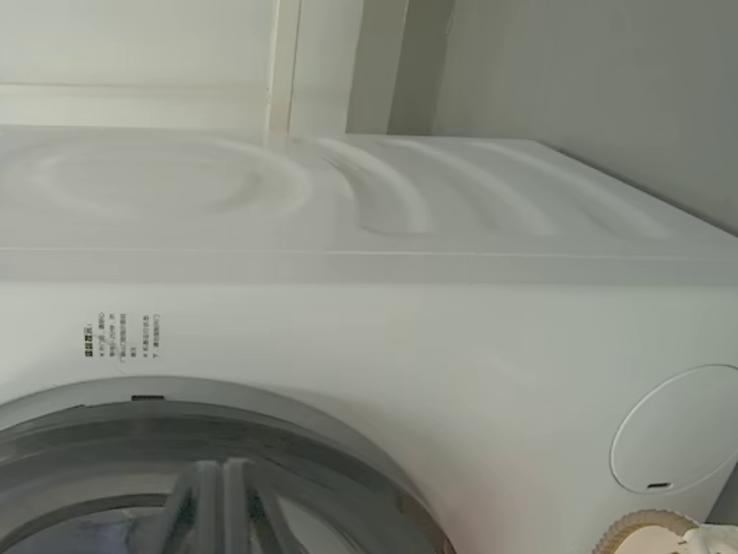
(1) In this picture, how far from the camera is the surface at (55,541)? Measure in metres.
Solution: 0.421 metres
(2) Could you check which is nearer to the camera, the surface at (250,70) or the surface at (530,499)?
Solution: The surface at (530,499)
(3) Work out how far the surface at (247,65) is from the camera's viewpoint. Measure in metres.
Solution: 1.037 metres
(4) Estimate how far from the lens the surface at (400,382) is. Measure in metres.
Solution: 0.434 metres
